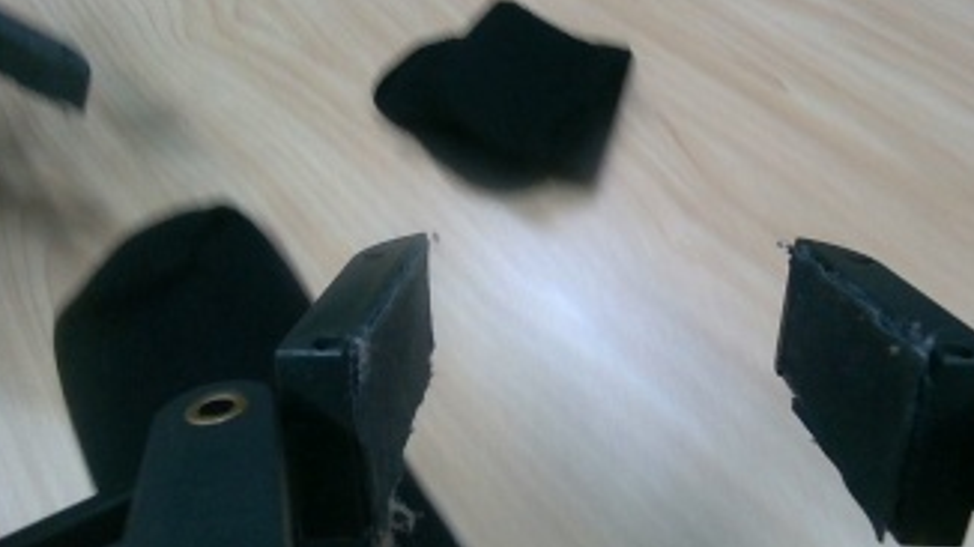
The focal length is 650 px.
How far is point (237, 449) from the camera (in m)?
0.061
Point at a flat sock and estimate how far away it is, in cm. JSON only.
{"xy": [180, 333], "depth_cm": 22.0}
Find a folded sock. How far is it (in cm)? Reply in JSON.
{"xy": [509, 91], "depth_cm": 25.8}
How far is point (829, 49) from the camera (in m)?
0.313
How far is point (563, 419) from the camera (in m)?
0.210
